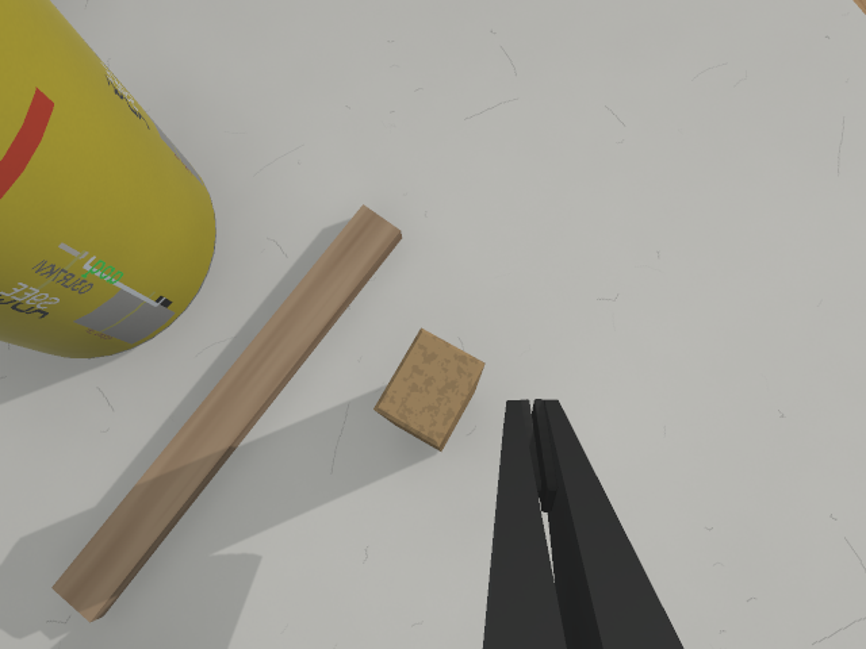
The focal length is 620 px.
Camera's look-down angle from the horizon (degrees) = 77
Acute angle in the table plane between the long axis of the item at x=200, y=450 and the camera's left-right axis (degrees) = 53
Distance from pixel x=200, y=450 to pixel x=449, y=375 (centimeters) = 9
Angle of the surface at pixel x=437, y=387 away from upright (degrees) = 90
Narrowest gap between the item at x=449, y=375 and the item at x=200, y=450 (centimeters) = 3
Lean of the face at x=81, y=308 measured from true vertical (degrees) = 0
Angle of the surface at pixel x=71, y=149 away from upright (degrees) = 0
